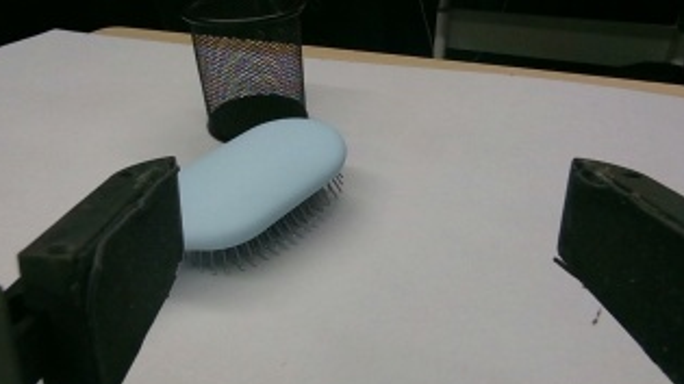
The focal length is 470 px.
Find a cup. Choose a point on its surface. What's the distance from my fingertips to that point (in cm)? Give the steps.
Where the fingertips would meet: at (366, 178), depth ≈ 11.2 cm
Cup: at (246, 77), depth ≈ 33.1 cm
Ahead = object depth - fingertip depth = 33.1 - 11.2 = 21.9 cm
Right of the fingertips ≈ -6.7 cm
Down from the fingertips ≈ -5.8 cm
Total distance = √(ahead² + right² + down²) = √(21.9² + (-6.7)² + (-5.8)²) = 23.6 cm
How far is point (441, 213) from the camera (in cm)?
28.4
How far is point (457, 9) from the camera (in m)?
1.67
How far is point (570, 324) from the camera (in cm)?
21.4
